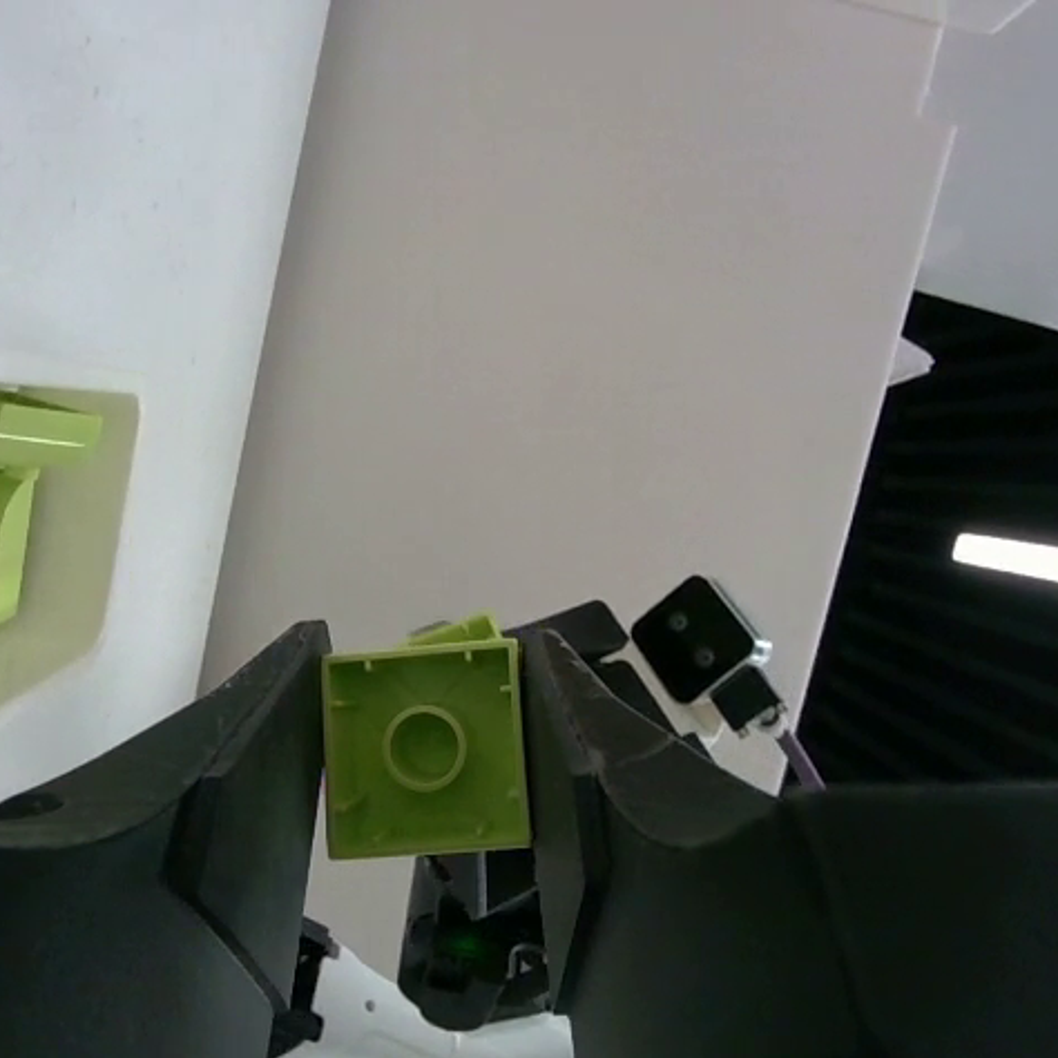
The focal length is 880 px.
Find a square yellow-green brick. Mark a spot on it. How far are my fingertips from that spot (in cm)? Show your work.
Where the fingertips would meet: at (439, 643), depth ≈ 14.9 cm
Square yellow-green brick: at (427, 780), depth ≈ 13.5 cm
Forward = object depth − fingertip depth = 13.5 − 14.9 = -1.4 cm
Right of the fingertips ≈ -0.1 cm
Down from the fingertips ≈ 2.0 cm
Total distance = √(forward² + right² + down²) = √((-1.4)² + (-0.1)² + 2.0²) = 2.4 cm
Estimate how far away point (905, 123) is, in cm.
74.1
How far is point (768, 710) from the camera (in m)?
0.34
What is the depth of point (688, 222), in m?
0.74
